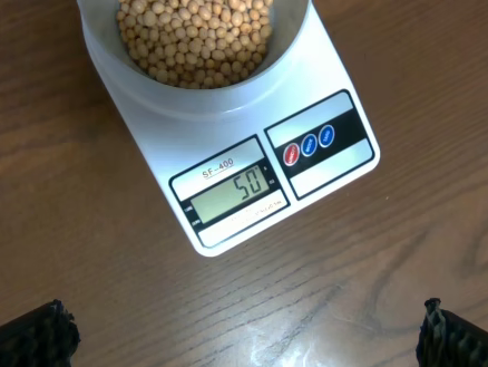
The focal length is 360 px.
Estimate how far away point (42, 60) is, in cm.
24.8
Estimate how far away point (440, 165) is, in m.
0.289
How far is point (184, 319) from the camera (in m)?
0.261
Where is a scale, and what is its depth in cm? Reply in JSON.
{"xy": [255, 145], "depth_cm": 24.7}
